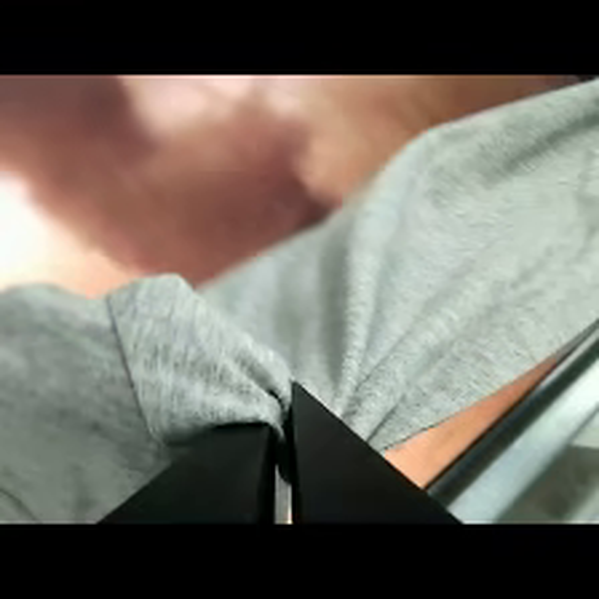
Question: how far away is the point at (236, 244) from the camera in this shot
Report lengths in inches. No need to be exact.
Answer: The distance between the lens and the point at (236, 244) is 28 in.

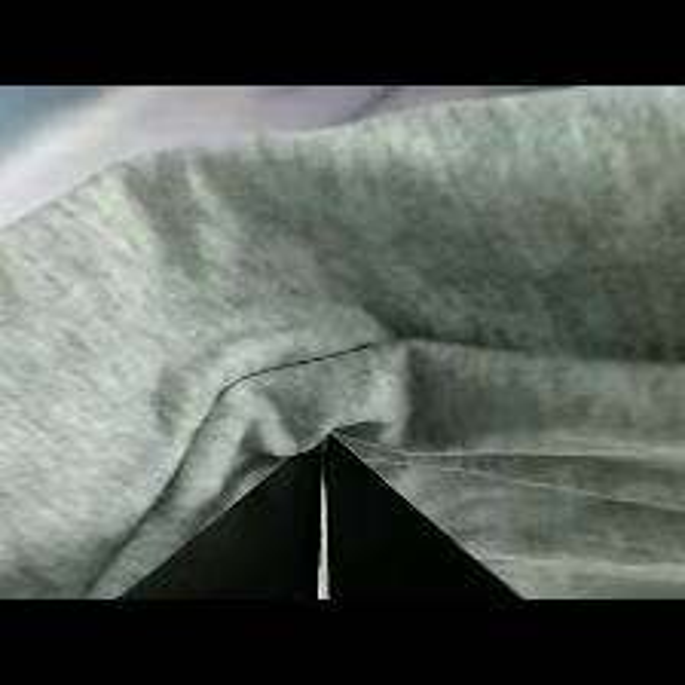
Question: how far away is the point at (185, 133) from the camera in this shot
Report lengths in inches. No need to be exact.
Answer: The distance between the lens and the point at (185, 133) is 6 in.

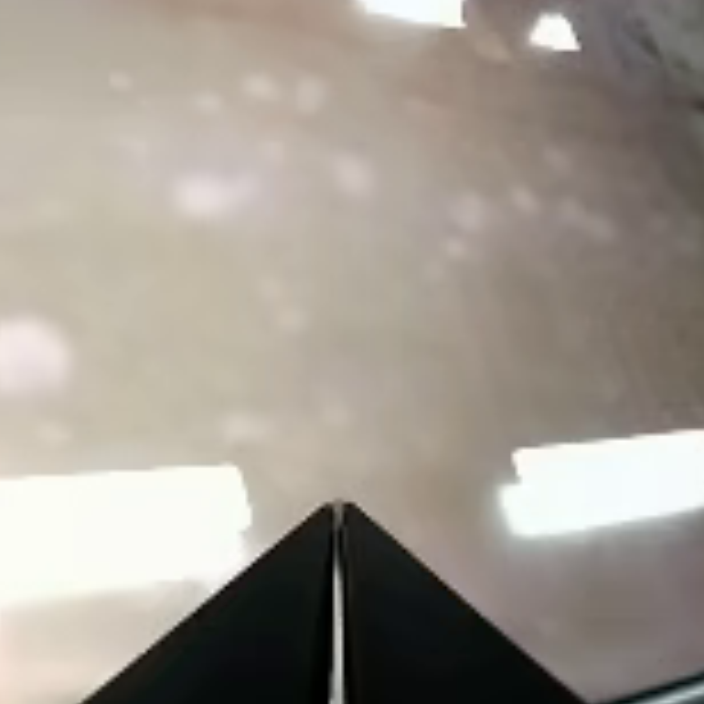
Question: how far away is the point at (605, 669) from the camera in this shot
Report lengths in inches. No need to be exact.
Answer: The distance between the lens and the point at (605, 669) is 20 in.

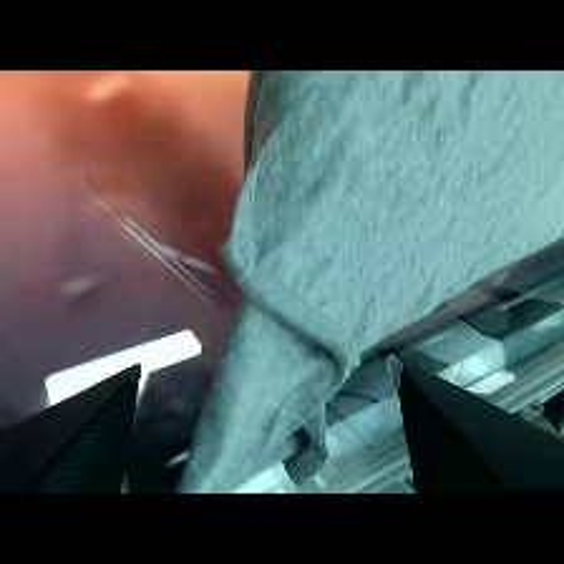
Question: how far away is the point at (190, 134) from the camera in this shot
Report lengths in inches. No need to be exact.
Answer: The distance between the lens and the point at (190, 134) is 11 in.

